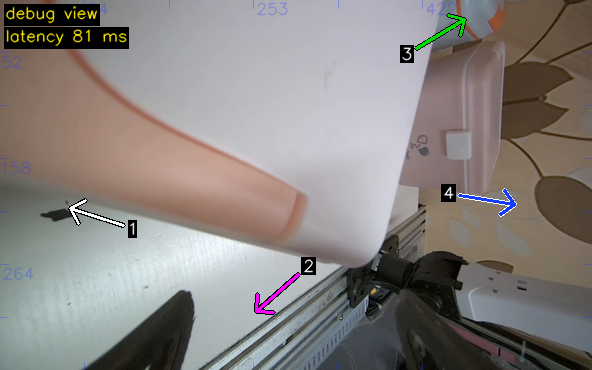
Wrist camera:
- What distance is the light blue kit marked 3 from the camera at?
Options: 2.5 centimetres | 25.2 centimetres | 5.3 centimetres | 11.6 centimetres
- 25.2 centimetres
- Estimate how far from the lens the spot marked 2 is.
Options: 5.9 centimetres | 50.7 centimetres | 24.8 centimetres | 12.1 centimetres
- 24.8 centimetres
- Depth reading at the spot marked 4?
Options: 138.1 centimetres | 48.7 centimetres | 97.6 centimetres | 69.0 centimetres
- 48.7 centimetres
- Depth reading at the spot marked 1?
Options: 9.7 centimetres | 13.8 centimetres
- 13.8 centimetres
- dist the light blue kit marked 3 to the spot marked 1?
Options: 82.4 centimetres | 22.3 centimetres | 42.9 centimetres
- 42.9 centimetres
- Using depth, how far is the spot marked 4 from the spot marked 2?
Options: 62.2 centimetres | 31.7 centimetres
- 62.2 centimetres
